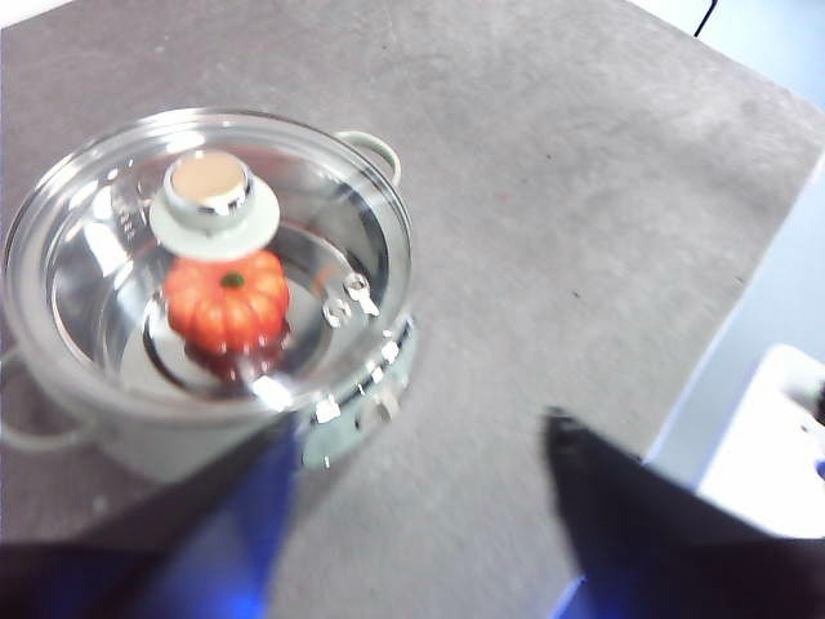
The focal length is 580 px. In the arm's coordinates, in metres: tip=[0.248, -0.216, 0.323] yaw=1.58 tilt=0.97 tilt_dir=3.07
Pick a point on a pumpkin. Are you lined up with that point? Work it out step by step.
Pumpkin: pixel (228, 303)
Where the gripper would land if lowered straight down: below the image
Error right in the image ≈ -0.102 m
Error up in the image ≈ 0.169 m
Image right, in the arm's axes = (cos(yaw), sin(yaw)) = (cos(1.58), sin(1.58)) = (-0.009, 1.000)
Image up, in the arm's axes = (-sin(yaw), cos(yaw)) = (-1.000, -0.009)
Move = error right × image right + error up × image up = -0.102 × (-0.009, 1.000) + 0.169 × (-1.000, -0.009) = (-0.168, -0.104) m
New position = tip + move = (0.248, -0.216) + (-0.168, -0.104) = (0.080, -0.320) m
Length of the move = √((-0.168)² + (-0.104)²) = 0.198 m
Lined up (within 0.02 m)? 0.198 ≥ 0.02, so no
